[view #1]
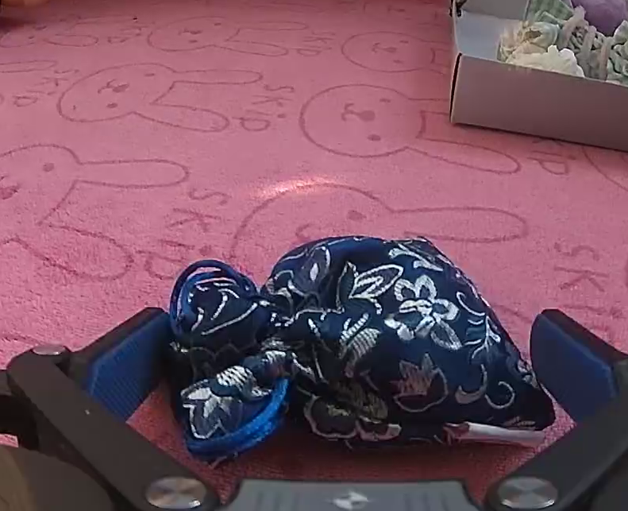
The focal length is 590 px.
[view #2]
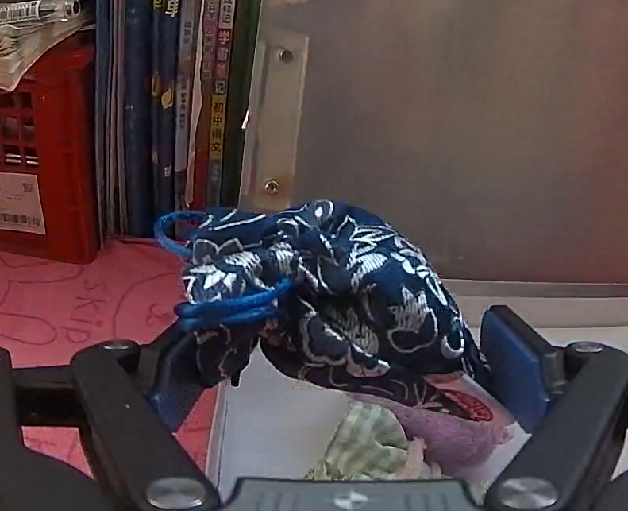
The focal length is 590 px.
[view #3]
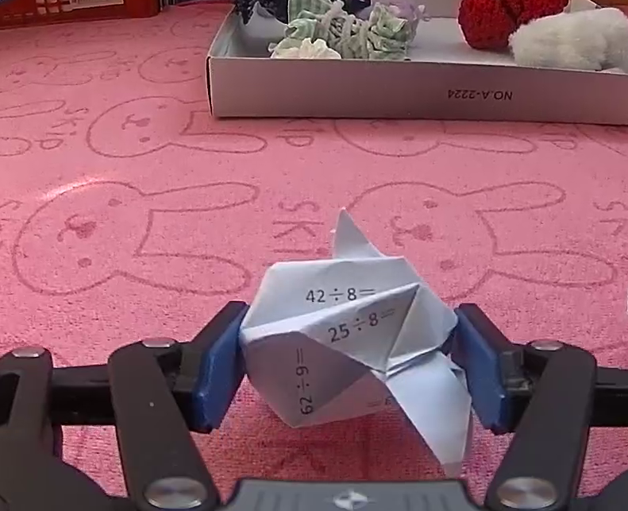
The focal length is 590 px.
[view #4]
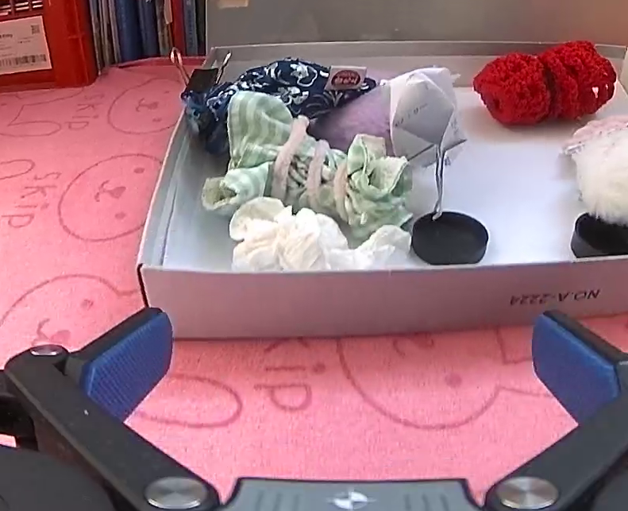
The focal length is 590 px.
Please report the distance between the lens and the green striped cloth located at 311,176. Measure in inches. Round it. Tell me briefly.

Looks like 10 inches.

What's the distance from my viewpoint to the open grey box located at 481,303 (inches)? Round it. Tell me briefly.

It's 8 inches away.

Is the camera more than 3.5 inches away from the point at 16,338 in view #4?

yes

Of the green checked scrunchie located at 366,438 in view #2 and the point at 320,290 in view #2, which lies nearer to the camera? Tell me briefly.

The nearer one is the point at 320,290 in view #2.

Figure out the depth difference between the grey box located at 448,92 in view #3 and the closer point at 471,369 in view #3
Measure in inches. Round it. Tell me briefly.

It's 7 inches farther away.

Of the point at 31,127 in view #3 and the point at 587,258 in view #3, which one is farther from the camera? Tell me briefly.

Looks like the point at 31,127 in view #3.

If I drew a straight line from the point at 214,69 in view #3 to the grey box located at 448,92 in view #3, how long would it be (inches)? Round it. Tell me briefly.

About 5 inches, straight-line.

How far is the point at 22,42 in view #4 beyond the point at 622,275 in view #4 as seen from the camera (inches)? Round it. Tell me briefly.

Around 7 inches, I think.

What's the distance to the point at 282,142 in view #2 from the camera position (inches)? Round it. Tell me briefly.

Roughly 13 inches.

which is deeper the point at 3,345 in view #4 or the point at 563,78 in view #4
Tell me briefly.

The point at 563,78 in view #4 sits farther back.

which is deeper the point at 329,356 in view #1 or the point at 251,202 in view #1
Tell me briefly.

The farther one is the point at 251,202 in view #1.

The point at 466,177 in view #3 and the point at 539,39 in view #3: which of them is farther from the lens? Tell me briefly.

The point at 539,39 in view #3, by depth.

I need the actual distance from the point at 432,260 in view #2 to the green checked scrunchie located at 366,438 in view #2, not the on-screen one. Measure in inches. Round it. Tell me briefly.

approx 7 inches

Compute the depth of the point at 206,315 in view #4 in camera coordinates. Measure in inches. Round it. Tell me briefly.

I'd estimate 8 inches.

